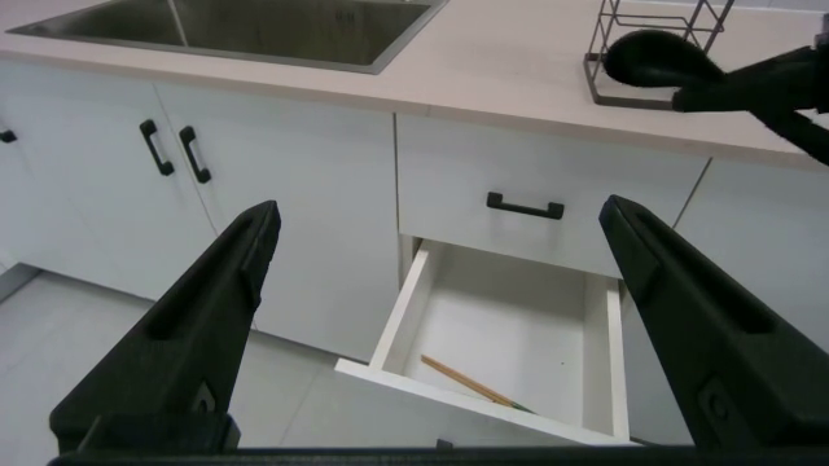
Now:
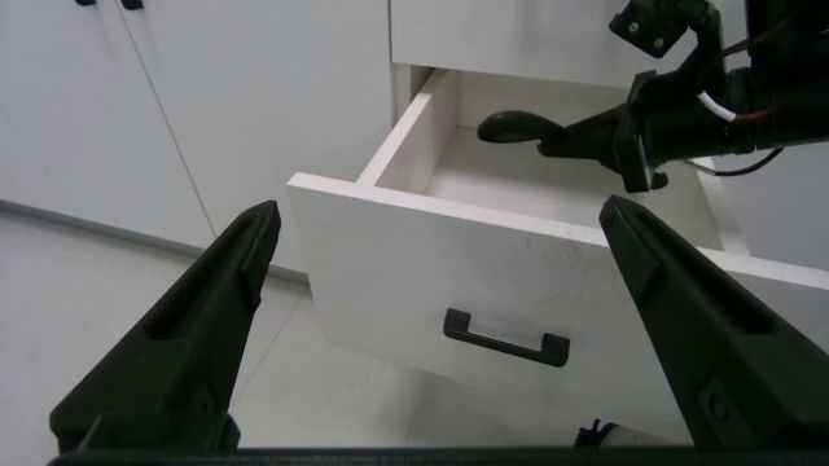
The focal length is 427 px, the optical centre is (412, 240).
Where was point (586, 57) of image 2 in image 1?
[538, 247]
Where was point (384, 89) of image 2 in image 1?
[393, 248]
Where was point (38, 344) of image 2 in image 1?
hidden
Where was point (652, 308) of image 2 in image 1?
on the gripper
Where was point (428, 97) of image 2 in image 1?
[426, 254]
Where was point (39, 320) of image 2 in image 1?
hidden
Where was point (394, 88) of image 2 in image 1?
[401, 247]
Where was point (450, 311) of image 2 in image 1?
[439, 441]
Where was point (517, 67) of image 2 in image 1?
[491, 247]
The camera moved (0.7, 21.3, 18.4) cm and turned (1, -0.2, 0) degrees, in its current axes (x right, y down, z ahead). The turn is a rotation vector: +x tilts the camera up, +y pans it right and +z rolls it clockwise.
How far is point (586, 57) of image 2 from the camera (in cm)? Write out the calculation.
In image 1: (538, 247)
Lens distortion: small
Without the rotation = (538, 247) rotated by (-1, 0.2, 0) degrees = (540, 254)
Disparity in y = 254 - 57 = 197 px
Pixels from centre = 254 - 240 = 14 px
Depth = (focal length × move down - pixels from centre × move ahead) / disparity = (427 × 21.3 - 14 × 18.4) / 197 = (9095.1 - 257.6) / 197 = 8837.5 / 197 = 44.9 cm
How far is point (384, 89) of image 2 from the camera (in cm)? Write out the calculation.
In image 1: (393, 248)
Lens distortion: small
Without the rotation = (393, 248) rotated by (-1, 0.2, 0) degrees = (394, 255)
Disparity in y = 255 - 89 = 166 px
Pixels from centre = 255 - 240 = 15 px
Depth = (focal length × move down - pixels from centre × move ahead) / disparity = (427 × 21.3 - 15 × 18.4) / 166 = (9095.1 - 276) / 166 = 8819.1 / 166 = 53.1 cm
